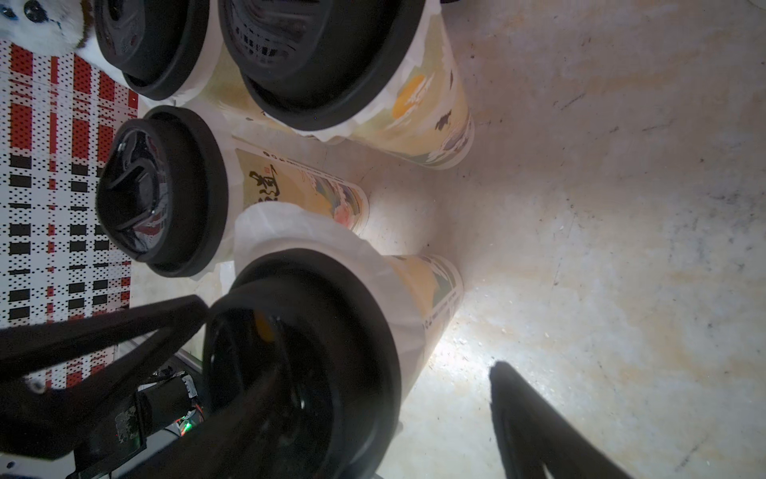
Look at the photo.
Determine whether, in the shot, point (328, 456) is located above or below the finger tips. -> Below.
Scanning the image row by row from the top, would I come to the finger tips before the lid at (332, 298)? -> No.
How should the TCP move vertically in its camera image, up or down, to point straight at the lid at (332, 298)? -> Up.
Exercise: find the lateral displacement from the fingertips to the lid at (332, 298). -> 19 millimeters left.
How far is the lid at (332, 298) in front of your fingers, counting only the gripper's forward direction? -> Roughly 10 millimeters.
